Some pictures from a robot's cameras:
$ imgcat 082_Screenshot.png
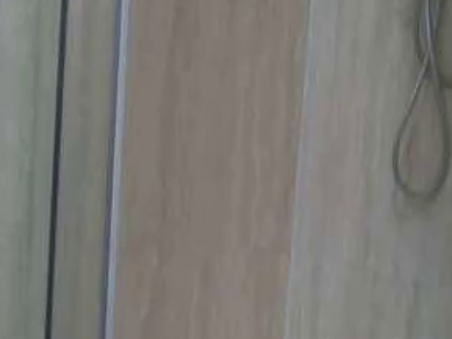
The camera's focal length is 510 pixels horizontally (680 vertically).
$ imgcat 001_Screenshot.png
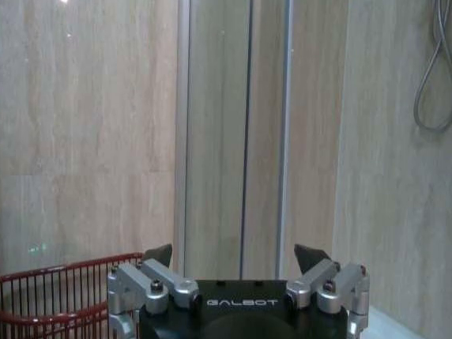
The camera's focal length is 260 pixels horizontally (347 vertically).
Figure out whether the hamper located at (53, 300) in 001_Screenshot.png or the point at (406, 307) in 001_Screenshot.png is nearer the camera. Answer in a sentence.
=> In the depth comparison of the point at (406, 307) in 001_Screenshot.png and the hamper located at (53, 300) in 001_Screenshot.png, the closer one is the hamper located at (53, 300) in 001_Screenshot.png.
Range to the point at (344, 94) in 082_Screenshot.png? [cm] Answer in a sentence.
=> The point at (344, 94) in 082_Screenshot.png is at a depth of 137 cm.
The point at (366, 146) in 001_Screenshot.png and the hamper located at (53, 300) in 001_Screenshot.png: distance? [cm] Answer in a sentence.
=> The distance separating the point at (366, 146) in 001_Screenshot.png and the hamper located at (53, 300) in 001_Screenshot.png is roughly 132 cm.
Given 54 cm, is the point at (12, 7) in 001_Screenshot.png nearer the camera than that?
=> No.
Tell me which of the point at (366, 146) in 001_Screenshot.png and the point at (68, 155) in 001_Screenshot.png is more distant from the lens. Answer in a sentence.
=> Between the point at (366, 146) in 001_Screenshot.png and the point at (68, 155) in 001_Screenshot.png, the object deeper in the scene is the point at (366, 146) in 001_Screenshot.png.
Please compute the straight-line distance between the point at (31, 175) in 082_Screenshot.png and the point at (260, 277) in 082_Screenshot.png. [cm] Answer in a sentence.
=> The distance separating the point at (31, 175) in 082_Screenshot.png and the point at (260, 277) in 082_Screenshot.png is roughly 65 cm.
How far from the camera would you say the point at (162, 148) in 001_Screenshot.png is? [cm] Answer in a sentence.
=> Along the camera's viewing axis, the point at (162, 148) in 001_Screenshot.png is 90 cm out.
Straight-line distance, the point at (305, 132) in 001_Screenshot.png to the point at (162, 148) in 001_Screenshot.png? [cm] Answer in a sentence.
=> The distance of the point at (305, 132) in 001_Screenshot.png from the point at (162, 148) in 001_Screenshot.png is about 69 cm.
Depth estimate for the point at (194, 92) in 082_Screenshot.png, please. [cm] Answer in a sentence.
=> The camera is separated from the point at (194, 92) in 082_Screenshot.png by 128 cm.
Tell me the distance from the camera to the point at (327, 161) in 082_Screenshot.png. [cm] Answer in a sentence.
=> The estimated depth of the point at (327, 161) in 082_Screenshot.png from the camera is 140 cm.
